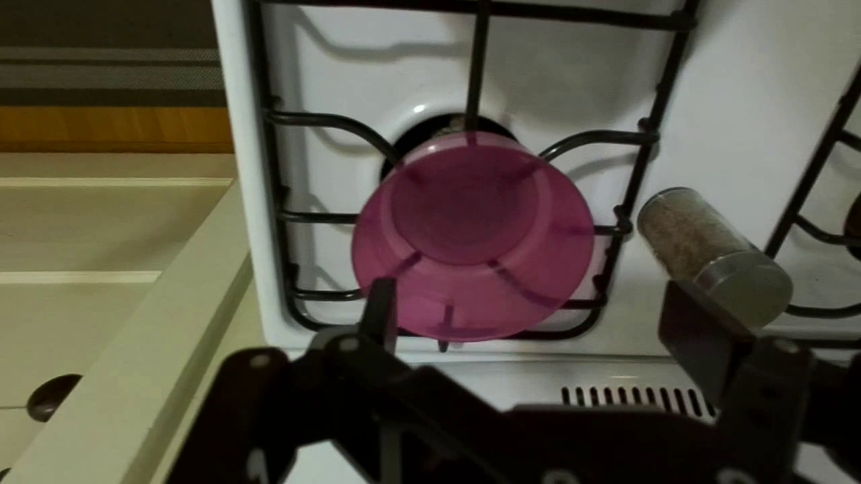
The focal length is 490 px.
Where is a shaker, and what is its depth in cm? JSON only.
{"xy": [707, 256], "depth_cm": 25.5}
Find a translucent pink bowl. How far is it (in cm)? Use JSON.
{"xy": [473, 226], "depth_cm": 29.0}
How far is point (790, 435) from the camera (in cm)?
8.1
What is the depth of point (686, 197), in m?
0.304
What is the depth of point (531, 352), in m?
0.386
